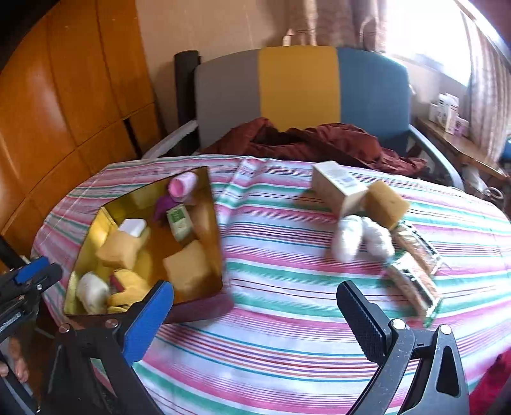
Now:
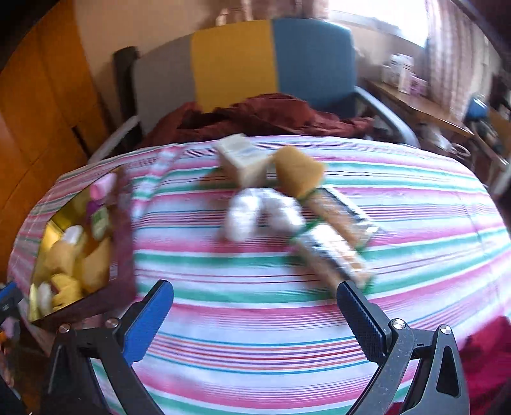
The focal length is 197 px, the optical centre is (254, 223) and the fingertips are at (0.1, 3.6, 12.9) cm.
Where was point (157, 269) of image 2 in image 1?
[257, 281]
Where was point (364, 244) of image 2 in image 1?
[434, 273]
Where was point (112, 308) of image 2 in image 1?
[200, 318]
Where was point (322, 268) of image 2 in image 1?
[411, 290]
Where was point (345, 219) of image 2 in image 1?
[422, 251]
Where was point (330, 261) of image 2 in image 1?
[415, 285]
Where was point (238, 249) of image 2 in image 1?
[343, 270]
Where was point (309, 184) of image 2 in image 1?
[398, 219]
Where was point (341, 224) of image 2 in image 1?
[419, 255]
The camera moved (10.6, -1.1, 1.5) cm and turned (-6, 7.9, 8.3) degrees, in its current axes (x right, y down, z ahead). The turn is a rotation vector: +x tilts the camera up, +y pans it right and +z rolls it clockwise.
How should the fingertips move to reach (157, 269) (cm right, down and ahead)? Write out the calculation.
Match in image 1: (257, 281)
Lens distortion: too large to triangulate
Depth by eye ≈ 23.0 cm
Right of the camera ≈ -12.6 cm
Down from the camera ≈ 5.9 cm
From the fingertips = (right, down, depth) - fingertips = (-12.6, 5.9, 23.0) - (0.1, 3.6, 12.9) = (-12.7, 2.3, 10.1) cm
Between the fingers? no
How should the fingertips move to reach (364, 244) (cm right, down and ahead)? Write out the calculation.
Match in image 1: (434, 273)
Lens distortion: too large to triangulate
Depth by eye ≈ 21.4 cm
Right of the camera ≈ 13.6 cm
Down from the camera ≈ 2.6 cm
From the fingertips = (right, down, depth) - fingertips = (13.6, 2.6, 21.4) - (0.1, 3.6, 12.9) = (13.5, -1.0, 8.5) cm
Between the fingers? no
